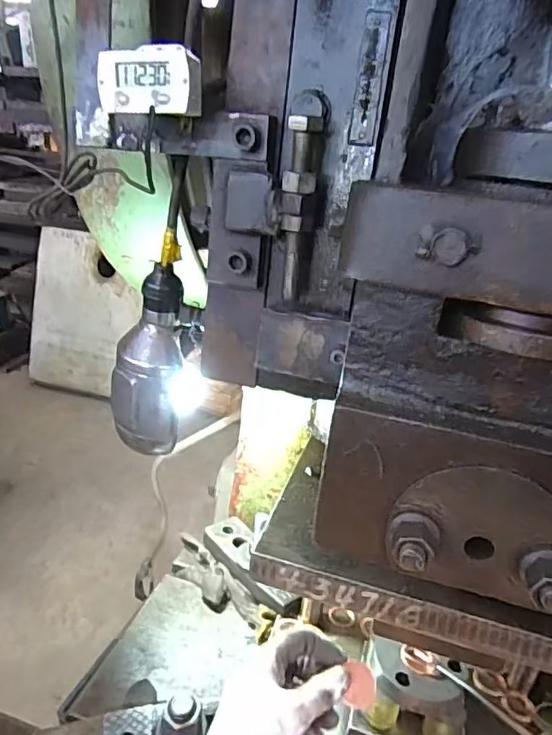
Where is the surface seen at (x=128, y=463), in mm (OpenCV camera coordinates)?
(-616, 404, 2287)

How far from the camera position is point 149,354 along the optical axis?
0.517m

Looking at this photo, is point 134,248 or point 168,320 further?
point 134,248

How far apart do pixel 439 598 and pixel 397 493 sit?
0.087m

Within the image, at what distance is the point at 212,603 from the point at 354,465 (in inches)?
15.91

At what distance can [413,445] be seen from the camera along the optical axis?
331mm

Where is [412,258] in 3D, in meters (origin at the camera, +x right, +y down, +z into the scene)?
(0.075, -0.060, 0.299)

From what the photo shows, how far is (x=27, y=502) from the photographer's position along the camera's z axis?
2.163m

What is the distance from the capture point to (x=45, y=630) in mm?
1647

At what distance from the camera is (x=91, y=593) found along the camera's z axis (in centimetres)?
180.0

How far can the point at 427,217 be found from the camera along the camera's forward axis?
290 millimetres

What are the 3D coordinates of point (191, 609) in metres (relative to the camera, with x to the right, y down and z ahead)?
(-0.102, 0.291, 0.658)

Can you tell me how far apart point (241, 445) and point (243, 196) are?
406 millimetres

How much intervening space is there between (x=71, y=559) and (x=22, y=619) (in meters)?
0.259

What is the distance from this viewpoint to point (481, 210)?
28.1 cm

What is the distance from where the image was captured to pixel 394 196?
294 mm

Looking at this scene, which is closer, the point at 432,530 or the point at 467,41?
the point at 432,530

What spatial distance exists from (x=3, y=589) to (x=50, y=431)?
33.75 inches

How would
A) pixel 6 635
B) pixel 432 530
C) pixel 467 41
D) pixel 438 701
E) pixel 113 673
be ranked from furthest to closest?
pixel 6 635, pixel 113 673, pixel 438 701, pixel 467 41, pixel 432 530

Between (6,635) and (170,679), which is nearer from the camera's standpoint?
(170,679)

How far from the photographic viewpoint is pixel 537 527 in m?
0.325

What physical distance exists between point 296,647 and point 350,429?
0.195m

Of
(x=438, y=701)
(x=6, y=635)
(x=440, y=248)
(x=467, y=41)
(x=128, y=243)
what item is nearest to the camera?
(x=440, y=248)
